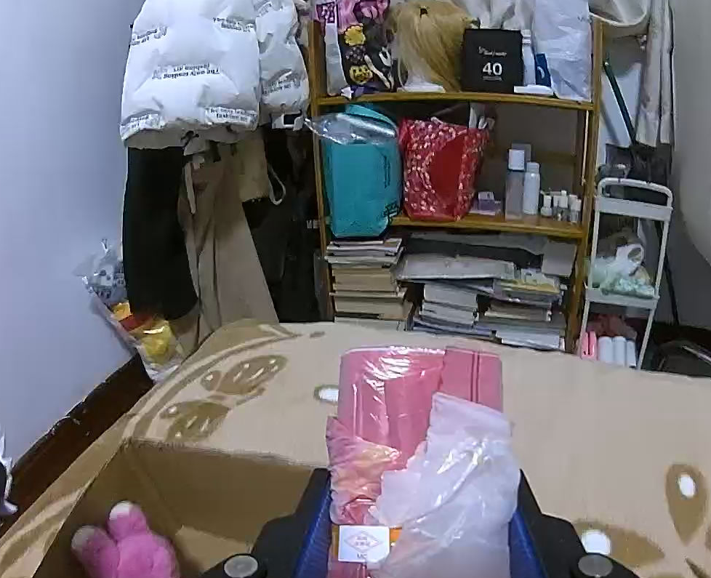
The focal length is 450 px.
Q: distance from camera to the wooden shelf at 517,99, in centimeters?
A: I'd say 93.5 centimeters.
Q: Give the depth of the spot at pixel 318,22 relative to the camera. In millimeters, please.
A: Somewhere near 980 millimeters.
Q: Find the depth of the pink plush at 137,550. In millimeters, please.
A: Roughly 214 millimeters.
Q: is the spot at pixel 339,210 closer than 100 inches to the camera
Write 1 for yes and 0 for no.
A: 1
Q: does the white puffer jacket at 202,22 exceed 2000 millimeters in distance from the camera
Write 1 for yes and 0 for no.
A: 0
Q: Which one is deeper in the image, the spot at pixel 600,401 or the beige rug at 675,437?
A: It's the spot at pixel 600,401.
